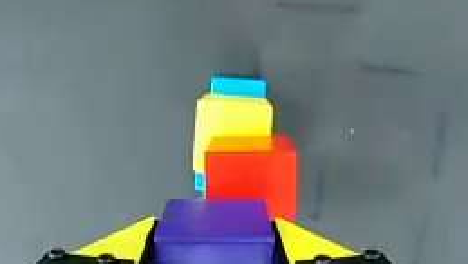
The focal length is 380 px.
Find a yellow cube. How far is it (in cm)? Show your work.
Location: (223, 114)
Opposite edges: (194, 133), (270, 133)
Span in pixels = 270 - 194 = 76 px
Real span ≈ 3.0 cm
Depth = focal length · real span / span in pixels = 380 · 3.0 / 76 = 15.0 cm
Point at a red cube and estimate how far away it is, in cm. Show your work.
Location: (243, 165)
Opposite edges: (206, 177), (297, 177)
Span in pixels = 297 - 206 = 91 px
Real span ≈ 3.0 cm
Depth = focal length · real span / span in pixels = 380 · 3.0 / 91 = 12.5 cm
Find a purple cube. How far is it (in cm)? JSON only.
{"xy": [214, 243], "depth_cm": 8.7}
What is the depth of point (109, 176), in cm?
25.1
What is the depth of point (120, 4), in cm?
24.3
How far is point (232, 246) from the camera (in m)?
0.086
